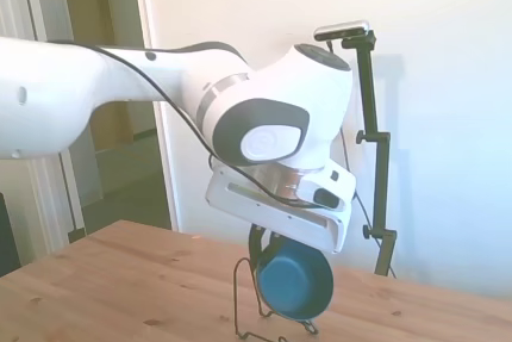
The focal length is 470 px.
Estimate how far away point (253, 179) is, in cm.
61.6
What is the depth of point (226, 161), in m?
0.51
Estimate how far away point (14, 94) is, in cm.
37.7
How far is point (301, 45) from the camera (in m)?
0.51
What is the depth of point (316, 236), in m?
0.61
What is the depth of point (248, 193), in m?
0.63
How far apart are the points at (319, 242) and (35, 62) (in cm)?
42.0
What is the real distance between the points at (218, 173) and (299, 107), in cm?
17.5
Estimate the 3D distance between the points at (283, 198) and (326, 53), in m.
0.19
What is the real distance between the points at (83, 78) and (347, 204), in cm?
33.9
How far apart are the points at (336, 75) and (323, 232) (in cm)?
21.5
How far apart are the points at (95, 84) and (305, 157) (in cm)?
25.3
